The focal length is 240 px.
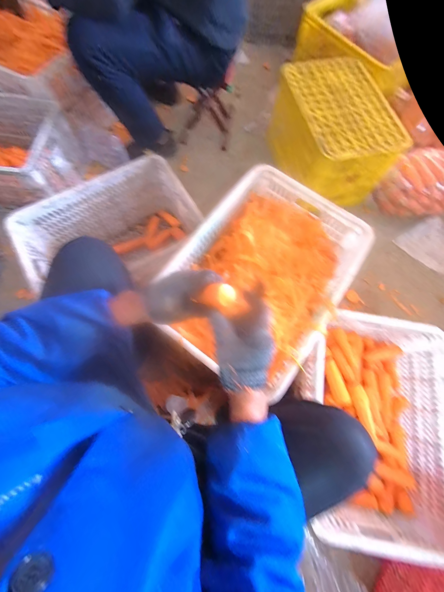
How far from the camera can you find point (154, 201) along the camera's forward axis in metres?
0.95

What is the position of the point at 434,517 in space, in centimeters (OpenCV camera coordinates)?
(53.3, 55.6, 59.3)

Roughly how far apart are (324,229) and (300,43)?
1.20 meters

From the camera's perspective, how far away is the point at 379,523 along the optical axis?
605 millimetres

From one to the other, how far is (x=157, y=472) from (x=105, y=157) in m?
1.21

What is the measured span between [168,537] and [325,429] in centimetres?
30.2

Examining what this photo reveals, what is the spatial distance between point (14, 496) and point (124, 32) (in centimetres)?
105.3

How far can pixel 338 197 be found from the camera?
111.7 centimetres

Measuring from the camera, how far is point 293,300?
67.8 cm

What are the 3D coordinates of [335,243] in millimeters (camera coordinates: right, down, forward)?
(397, -185, 828)

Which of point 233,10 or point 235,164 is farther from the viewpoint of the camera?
point 235,164

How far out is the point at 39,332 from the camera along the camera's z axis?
340 mm

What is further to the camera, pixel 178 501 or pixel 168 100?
pixel 168 100

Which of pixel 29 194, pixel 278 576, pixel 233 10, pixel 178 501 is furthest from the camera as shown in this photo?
pixel 29 194

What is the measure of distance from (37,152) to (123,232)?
37.1 centimetres

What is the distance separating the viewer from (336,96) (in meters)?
0.96

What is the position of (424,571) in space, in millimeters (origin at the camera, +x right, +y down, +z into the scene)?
(576, 783, 671)

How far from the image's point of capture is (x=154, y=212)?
1.00m

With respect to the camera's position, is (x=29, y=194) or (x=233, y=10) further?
(x=29, y=194)

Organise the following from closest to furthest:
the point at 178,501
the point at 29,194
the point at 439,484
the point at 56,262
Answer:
the point at 178,501
the point at 56,262
the point at 439,484
the point at 29,194

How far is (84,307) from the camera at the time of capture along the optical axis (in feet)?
1.18

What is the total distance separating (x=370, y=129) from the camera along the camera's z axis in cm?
90.0

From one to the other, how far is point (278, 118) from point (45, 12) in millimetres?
1114
